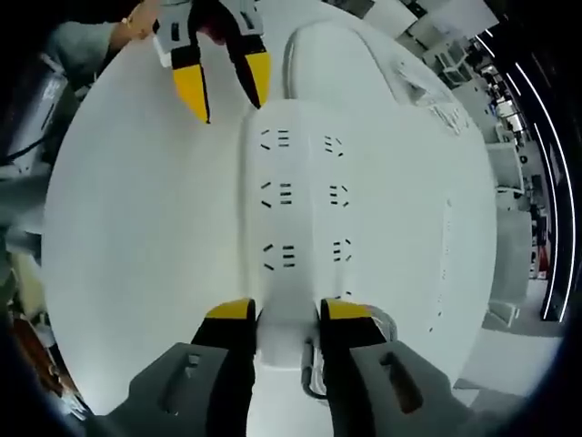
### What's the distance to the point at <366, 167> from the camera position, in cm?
about 20.5 cm

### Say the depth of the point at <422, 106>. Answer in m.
about 0.266 m

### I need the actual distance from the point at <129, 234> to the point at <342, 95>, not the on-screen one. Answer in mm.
about 284 mm

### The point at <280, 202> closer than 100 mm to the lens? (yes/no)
no

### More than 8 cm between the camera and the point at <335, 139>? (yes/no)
yes

